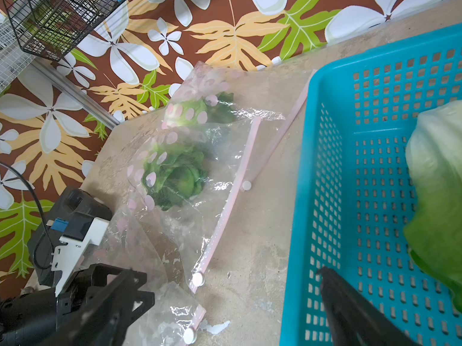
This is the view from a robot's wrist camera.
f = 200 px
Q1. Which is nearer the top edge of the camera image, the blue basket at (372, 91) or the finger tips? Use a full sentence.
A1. The blue basket at (372, 91) is closer to the top edge than the finger tips.

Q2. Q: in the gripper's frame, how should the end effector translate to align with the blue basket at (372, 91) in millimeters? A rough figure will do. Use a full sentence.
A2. Lining the jaws up with the blue basket at (372, 91) requires a translation of 189mm to the right and 52mm up.

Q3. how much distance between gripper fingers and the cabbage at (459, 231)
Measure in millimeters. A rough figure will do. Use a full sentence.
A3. Distance from the claw tips to the cabbage at (459, 231) is estimated at 189mm.

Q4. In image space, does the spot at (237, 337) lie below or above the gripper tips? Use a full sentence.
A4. The spot at (237, 337) appears below the gripper tips in the picture.

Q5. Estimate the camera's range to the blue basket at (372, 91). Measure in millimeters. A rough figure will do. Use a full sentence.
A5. The distance from the camera to the blue basket at (372, 91) is 264mm.

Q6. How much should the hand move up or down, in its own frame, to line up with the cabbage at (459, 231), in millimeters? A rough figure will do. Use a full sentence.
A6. The gripper's vertical error to the cabbage at (459, 231), expressed in its own frame, is 23mm down.

